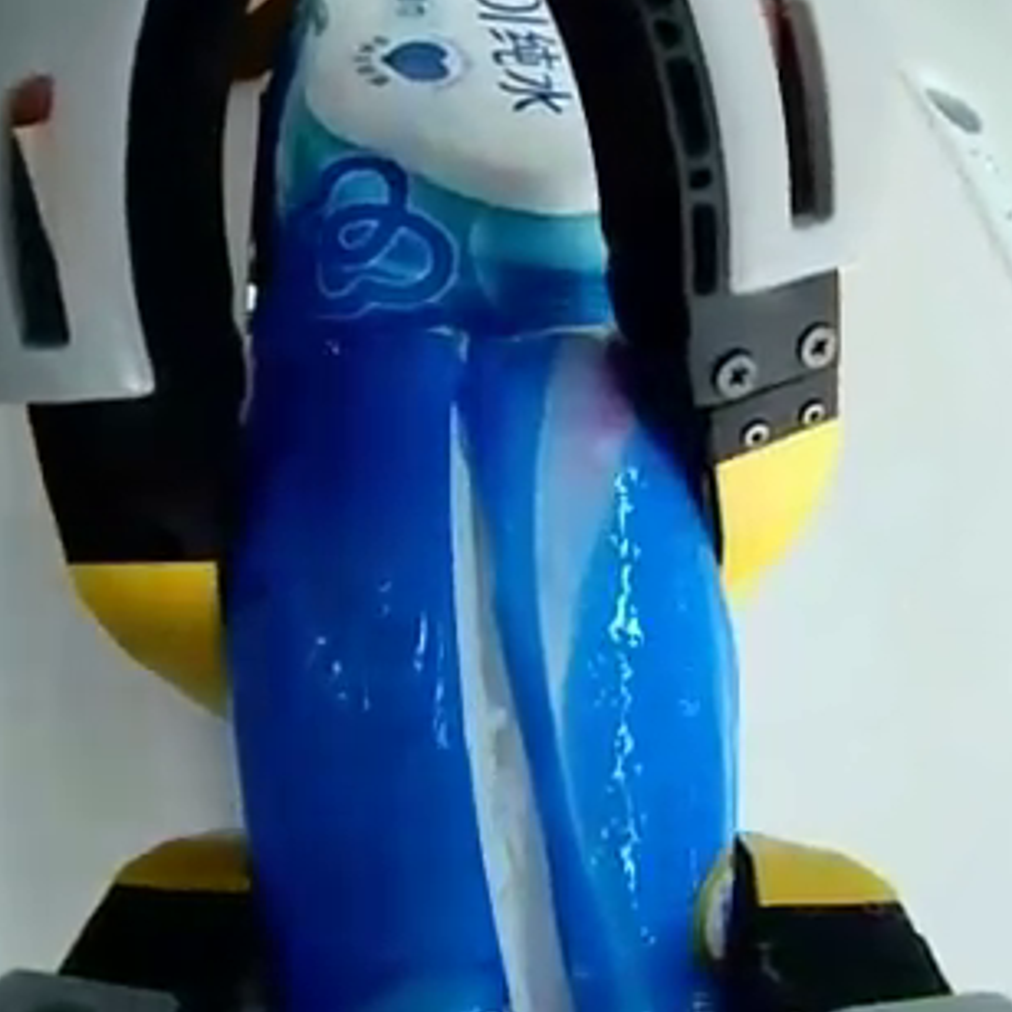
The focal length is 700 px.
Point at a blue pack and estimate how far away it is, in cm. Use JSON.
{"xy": [474, 606], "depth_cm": 7.9}
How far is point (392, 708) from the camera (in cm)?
7.4
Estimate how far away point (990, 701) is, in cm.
17.6
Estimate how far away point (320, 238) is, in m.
0.115
